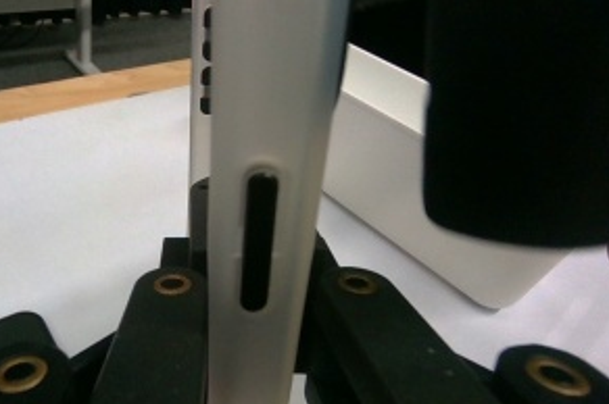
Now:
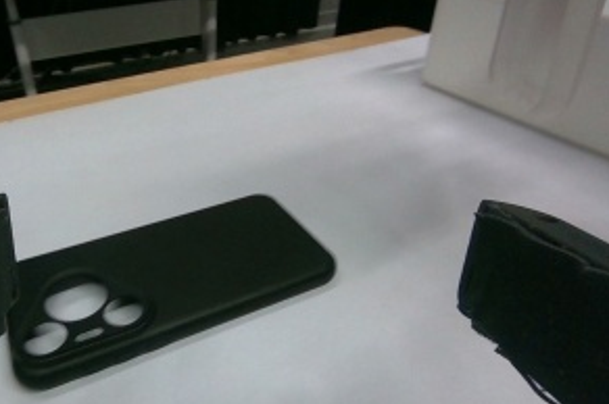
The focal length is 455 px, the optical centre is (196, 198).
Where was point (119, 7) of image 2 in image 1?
out of view
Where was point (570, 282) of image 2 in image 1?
on the gripper
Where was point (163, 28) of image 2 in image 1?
out of view
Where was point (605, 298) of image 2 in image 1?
on the gripper
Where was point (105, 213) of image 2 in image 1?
out of view
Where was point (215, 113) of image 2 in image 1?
[14, 175]
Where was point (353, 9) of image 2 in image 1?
hidden
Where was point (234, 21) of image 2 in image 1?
out of view
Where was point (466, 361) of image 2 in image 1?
out of view
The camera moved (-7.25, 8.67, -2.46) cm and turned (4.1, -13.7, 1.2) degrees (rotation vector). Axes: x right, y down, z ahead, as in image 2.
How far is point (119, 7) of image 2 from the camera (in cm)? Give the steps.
Match in image 1: out of view, so can't triangulate
Depth ≈ 168.8 cm
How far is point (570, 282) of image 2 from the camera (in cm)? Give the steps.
Match in image 1: it moves with the camera, so can't triangulate
Depth ≈ 6.8 cm
